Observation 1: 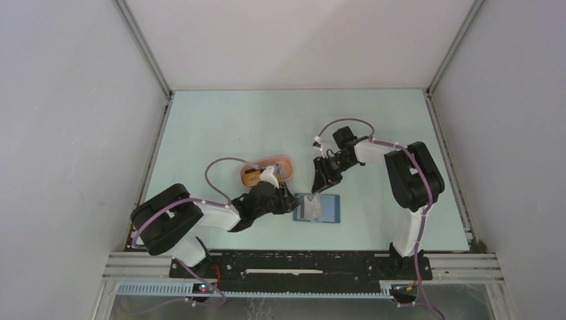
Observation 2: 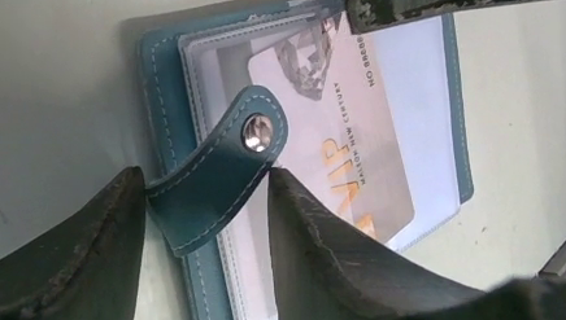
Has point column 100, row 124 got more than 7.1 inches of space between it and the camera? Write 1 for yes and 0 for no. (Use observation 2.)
0
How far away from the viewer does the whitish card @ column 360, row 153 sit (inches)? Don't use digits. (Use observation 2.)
Eight inches.
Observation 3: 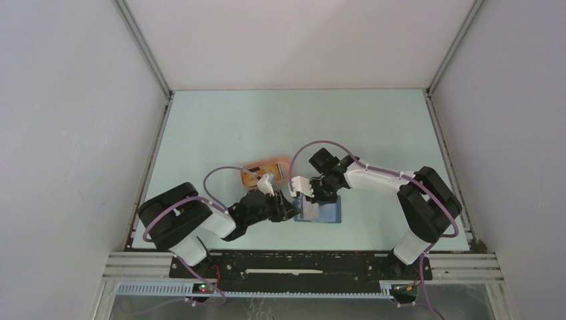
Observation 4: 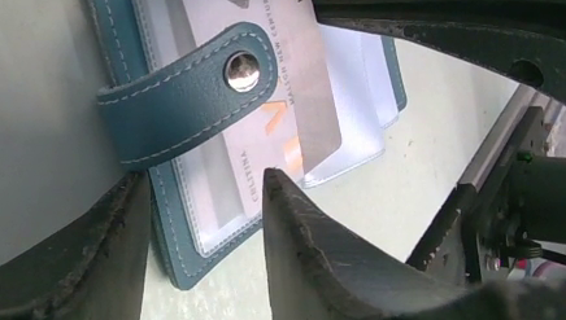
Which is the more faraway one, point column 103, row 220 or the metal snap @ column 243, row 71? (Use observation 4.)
The metal snap @ column 243, row 71.
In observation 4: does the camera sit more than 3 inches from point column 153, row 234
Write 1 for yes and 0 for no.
1
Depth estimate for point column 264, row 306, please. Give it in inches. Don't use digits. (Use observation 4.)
Eight inches.
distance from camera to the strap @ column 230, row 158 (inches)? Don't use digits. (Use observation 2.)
Five inches.
